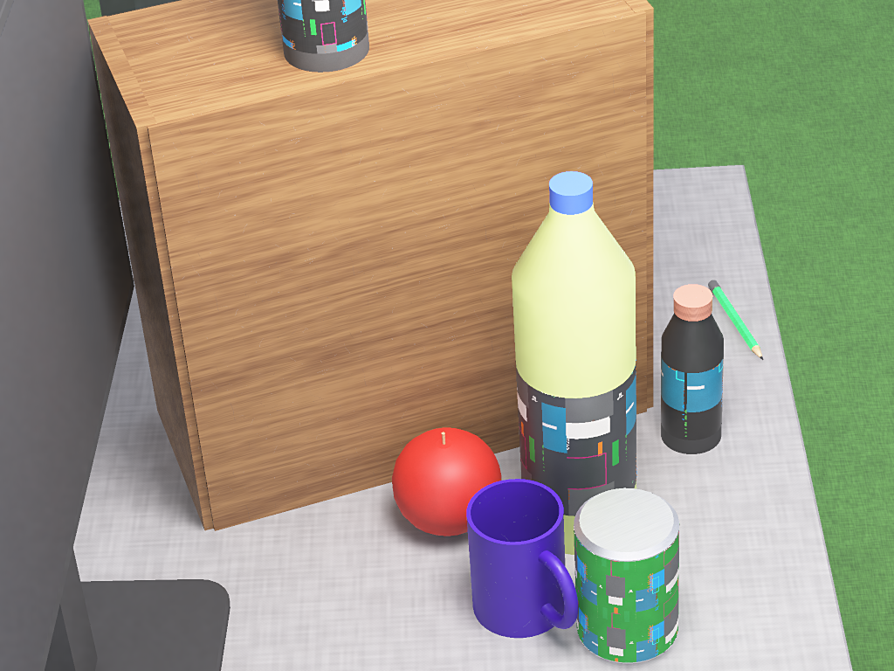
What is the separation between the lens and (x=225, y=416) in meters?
1.675

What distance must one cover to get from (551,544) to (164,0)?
2.060m

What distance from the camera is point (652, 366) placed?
5.902 ft

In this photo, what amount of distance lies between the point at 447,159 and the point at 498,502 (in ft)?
0.833

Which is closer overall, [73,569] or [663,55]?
[73,569]

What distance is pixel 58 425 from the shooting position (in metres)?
1.476

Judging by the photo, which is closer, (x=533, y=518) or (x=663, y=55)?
(x=533, y=518)

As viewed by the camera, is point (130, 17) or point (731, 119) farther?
point (731, 119)

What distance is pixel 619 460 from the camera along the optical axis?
1.649 metres

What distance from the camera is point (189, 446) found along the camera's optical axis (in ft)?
5.558

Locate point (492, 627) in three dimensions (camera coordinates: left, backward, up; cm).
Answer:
(-3.4, -163.0, -21.4)

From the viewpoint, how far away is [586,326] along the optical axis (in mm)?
1558

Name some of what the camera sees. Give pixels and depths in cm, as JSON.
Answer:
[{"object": "mug", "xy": [519, 571], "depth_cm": 158.7}]

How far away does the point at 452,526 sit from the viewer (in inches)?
66.24

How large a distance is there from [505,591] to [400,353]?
21.1 cm

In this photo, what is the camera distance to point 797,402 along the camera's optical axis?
2.960 m

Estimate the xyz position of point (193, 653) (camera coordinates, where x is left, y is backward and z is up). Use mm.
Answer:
(185, -1621, -231)

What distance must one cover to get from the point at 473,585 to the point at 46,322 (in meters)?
0.383
